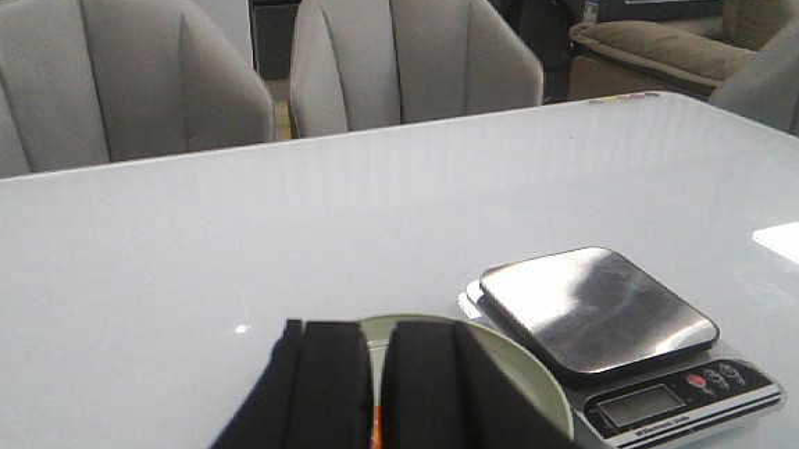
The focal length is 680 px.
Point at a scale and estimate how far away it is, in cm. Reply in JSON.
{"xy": [645, 371], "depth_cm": 47.7}
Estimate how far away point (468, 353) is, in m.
0.104
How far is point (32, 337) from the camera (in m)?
0.558
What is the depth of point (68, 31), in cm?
111.5
